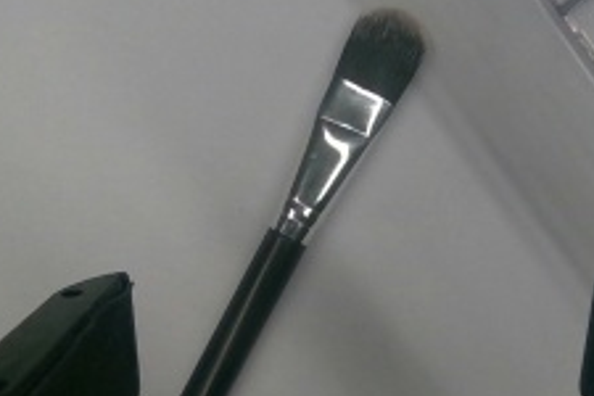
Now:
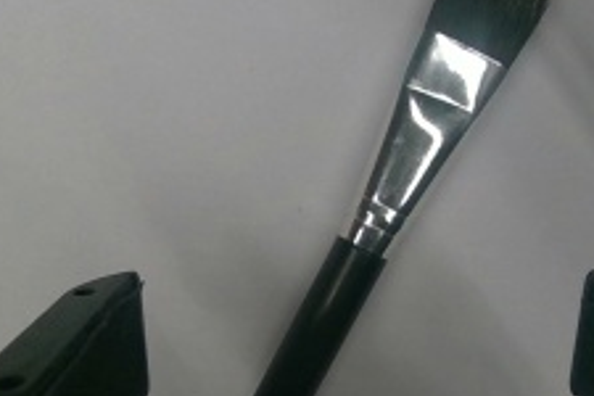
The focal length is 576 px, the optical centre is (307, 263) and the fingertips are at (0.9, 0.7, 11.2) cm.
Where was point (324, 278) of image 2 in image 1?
[258, 260]
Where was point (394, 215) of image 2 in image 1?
[310, 211]
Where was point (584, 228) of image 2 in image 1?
[460, 225]
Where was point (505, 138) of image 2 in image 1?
[396, 156]
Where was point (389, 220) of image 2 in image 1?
[306, 215]
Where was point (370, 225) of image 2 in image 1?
[292, 218]
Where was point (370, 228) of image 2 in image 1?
[292, 220]
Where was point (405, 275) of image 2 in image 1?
[321, 260]
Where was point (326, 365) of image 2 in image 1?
[257, 333]
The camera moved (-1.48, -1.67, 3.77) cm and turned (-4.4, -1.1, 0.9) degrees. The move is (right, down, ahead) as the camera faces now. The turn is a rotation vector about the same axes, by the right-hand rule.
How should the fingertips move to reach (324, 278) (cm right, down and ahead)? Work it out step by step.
Same point in image 1: (258, 260)
Lens distortion: small
Without the rotation = (258, 260) rotated by (4.4, 1.1, -0.9) degrees = (269, 216)
Shift in y = 216 − 278 = -62 px
Pixels from centre = 216 − 263 = -47 px
Depth = (focal length × move down − pixels from centre × move ahead) ÷ shift = (576 × (-1.67) − (-47) × 3.77) ÷ (-62) = (-961.92 − (-177.19)) ÷ (-62) = -784.73 ÷ (-62) = 12.7 cm
Right of the camera = (x − centre x) × depth ÷ focal length = (324 − 307) × 12.7 ÷ 576 = 0.4 cm
Down from the camera = (y − centre y) × depth ÷ focal length = (278 − 263) × 12.7 ÷ 576 = 0.3 cm
From the fingertips = (right, down, depth) − fingertips = (0.4, 0.3, 12.7) − (0.9, 0.7, 11.2) = (-0.5, -0.4, 1.5) cm
Between the fingers? maybe
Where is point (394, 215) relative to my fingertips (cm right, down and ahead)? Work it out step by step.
Same point in image 1: (310, 211)
Lens distortion: small
Without the rotation = (310, 211) rotated by (4.4, 1.1, -0.9) degrees = (320, 166)
Shift in x = 320 − 394 = -74 px
Pixels from centre = 320 − 307 = 13 px
Depth = (focal length × move right − pixels from centre × move ahead) ÷ shift = (576 × (-1.48) − 13 × 3.77) ÷ (-74) = (-852.48 − 49.01) ÷ (-74) = -901.49 ÷ (-74) = 12.2 cm
Right of the camera = (x − centre x) × depth ÷ focal length = (394 − 307) × 12.2 ÷ 576 = 1.8 cm
Down from the camera = (y − centre y) × depth ÷ focal length = (215 − 263) × 12.2 ÷ 576 = -1.0 cm
From the fingertips = (right, down, depth) − fingertips = (1.8, -1.0, 12.2) − (0.9, 0.7, 11.2) = (0.9, -1.7, 1.0) cm
Between the fingers? maybe
